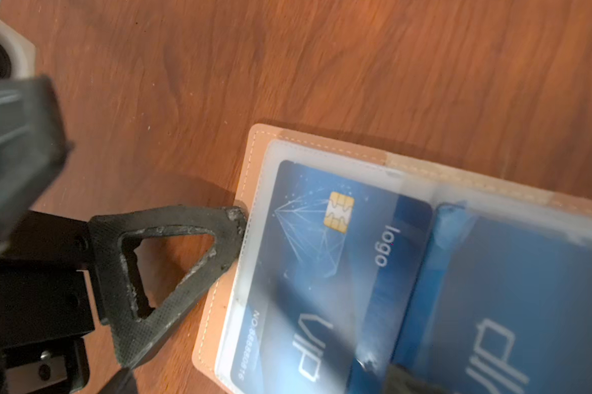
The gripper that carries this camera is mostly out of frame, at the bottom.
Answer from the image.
(1) Along the approach axis only, how far from the fingertips to the blue card near [346, 234]?
Solution: Estimated 3.5 cm.
(2) How far is the blue card near [346, 234] laterally from where the fingertips are?
Solution: 2.7 cm to the right to line up with the blue card near [346, 234].
